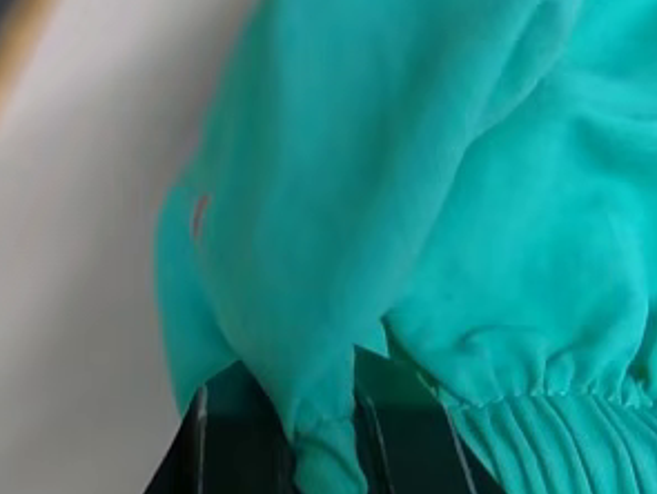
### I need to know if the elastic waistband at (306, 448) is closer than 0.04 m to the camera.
no

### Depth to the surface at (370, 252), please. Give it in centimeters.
7.6 cm

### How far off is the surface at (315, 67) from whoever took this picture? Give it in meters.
0.087 m

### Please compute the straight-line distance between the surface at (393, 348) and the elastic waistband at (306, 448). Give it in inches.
1.5 in

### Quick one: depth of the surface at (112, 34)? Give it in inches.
6.3 in

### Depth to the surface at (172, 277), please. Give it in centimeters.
10.0 cm

